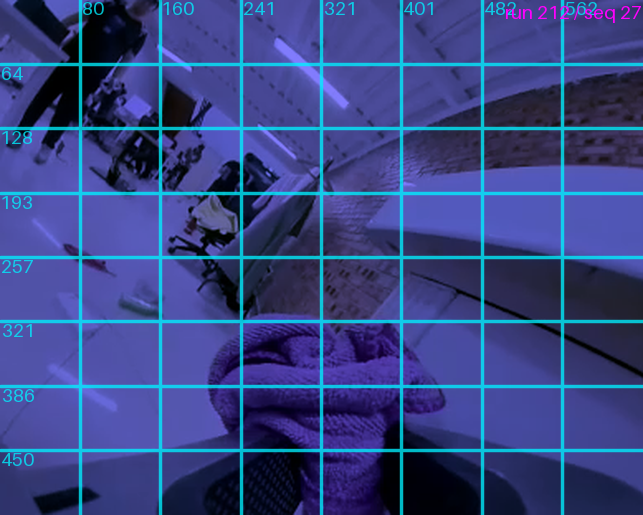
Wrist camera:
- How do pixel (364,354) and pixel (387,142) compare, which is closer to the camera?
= pixel (364,354)
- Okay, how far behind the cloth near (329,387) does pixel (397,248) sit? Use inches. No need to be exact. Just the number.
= 3
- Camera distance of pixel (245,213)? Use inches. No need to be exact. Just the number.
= 108
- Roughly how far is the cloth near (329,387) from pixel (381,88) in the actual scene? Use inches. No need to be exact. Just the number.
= 134
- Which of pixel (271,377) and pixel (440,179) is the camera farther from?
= pixel (440,179)
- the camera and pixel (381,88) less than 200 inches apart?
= Yep.
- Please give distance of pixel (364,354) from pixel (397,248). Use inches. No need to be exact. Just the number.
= 3
